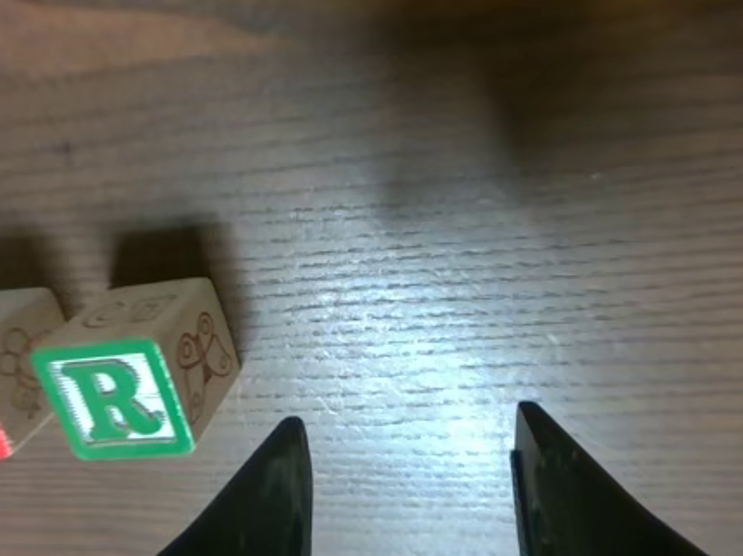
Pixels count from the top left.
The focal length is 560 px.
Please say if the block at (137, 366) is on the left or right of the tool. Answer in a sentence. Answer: Aligning the TCP with the block at (137, 366) requires a shift to the left.
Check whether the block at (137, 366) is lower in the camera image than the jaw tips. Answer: No.
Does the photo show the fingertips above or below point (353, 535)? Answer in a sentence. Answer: The fingertips appear above point (353, 535) in the photo.
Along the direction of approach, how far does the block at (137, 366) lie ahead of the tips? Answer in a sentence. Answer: In the pointing direction, the distance still to close between the jaws and the block at (137, 366) is 24 millimetres.
